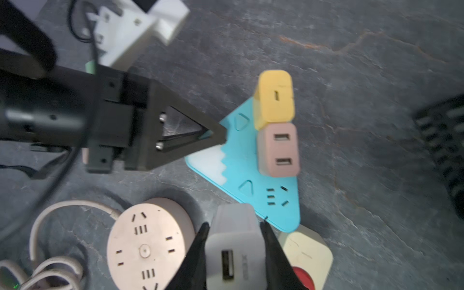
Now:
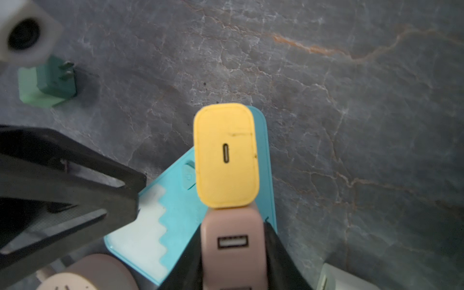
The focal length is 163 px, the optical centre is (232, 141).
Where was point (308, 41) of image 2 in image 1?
[303, 40]
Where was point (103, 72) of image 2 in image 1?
[151, 65]
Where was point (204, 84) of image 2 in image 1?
[231, 71]
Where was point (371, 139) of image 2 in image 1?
[346, 102]
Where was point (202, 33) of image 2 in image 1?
[229, 35]
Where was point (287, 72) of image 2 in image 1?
[291, 60]
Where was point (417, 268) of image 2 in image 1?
[377, 178]
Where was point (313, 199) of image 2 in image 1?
[311, 142]
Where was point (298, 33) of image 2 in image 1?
[296, 35]
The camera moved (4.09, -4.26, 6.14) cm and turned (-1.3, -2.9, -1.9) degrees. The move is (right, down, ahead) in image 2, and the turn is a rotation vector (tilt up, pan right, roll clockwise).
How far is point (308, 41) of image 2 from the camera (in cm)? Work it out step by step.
In image 1: (303, 40)
Lens distortion: small, but non-square pixels can throw off triangulation
Estimated depth ≈ 14.1 cm
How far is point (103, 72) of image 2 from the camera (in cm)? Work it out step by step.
In image 1: (151, 65)
Lens distortion: small
With the camera's turn undone = (151, 65) rotated by (1.3, 2.9, 1.9) degrees = (163, 60)
Disparity in x = 163 - 103 = 60 px
Pixels from centre = 163 - 232 = -69 px
Depth = (focal length * move right - pixels from centre * move ahead) / disparity = (163 * 4.09 - (-69) * 6.14) / 60 = (666.67 - (-423.66)) / 60 = 1090.33 / 60 = 18.2 cm
